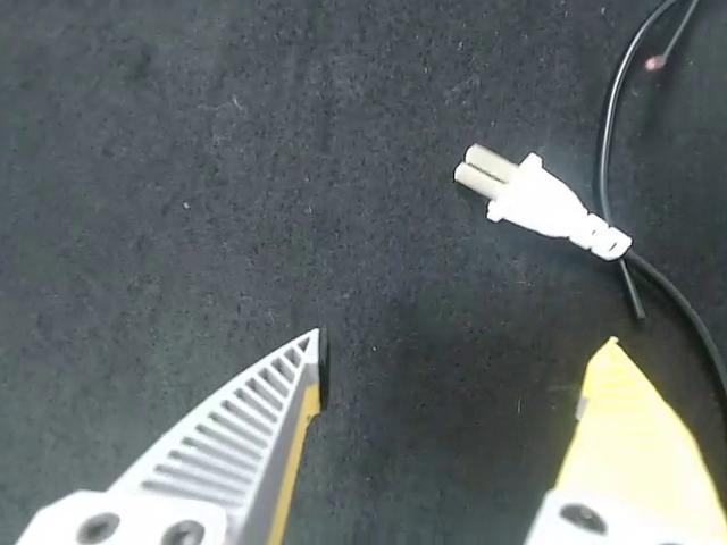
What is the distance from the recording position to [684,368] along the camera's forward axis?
15.7 cm

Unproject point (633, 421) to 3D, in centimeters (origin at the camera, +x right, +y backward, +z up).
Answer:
(5.1, -9.4, -2.8)

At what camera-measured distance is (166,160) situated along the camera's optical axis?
169 mm

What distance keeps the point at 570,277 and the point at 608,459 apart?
0.09 metres

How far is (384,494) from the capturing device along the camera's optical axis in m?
0.15

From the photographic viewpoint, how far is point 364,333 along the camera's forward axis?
0.16 metres

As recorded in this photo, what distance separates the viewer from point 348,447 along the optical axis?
15.6cm

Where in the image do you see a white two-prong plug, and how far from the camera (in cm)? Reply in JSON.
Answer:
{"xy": [534, 204], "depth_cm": 15.0}

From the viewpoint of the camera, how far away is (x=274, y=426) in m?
0.10

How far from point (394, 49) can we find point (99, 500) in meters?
0.15

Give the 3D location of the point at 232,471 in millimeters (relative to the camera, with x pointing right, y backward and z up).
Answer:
(-20, -86, -34)

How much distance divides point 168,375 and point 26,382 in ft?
0.15

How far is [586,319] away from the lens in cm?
15.9

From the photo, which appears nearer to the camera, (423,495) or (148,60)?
(423,495)

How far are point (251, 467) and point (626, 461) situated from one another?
0.201ft

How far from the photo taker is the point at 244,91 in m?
0.17
